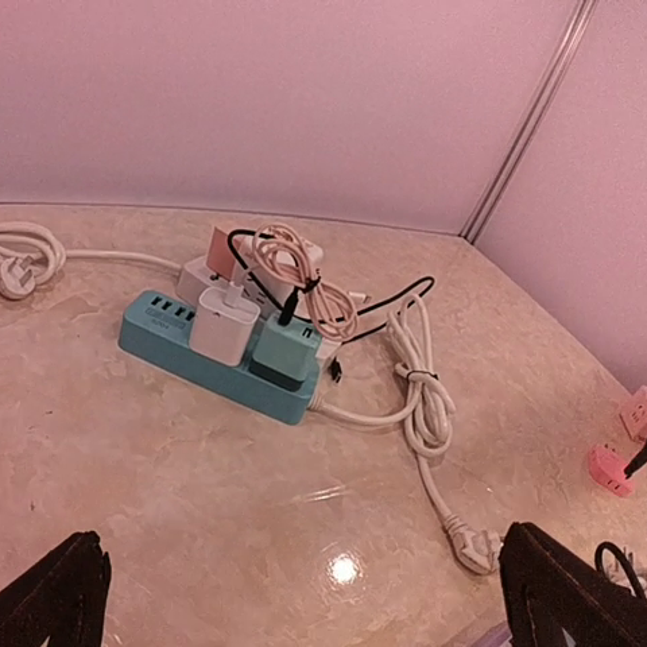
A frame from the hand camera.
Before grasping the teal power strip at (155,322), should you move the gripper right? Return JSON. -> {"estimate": false}
